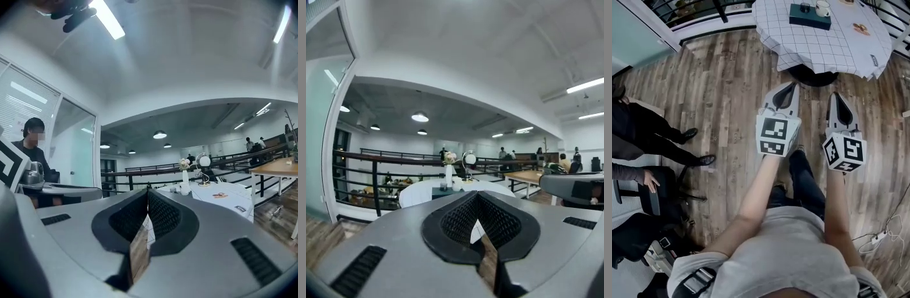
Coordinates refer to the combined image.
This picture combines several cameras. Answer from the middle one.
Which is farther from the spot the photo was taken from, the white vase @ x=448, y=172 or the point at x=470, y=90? the point at x=470, y=90
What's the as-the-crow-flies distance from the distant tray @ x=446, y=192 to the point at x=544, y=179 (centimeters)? 65.1cm
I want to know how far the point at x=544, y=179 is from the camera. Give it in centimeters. 9.7cm
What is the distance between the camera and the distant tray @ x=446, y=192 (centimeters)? 66.3cm
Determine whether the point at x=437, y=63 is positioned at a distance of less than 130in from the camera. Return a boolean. true
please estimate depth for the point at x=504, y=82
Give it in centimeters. 199.8cm
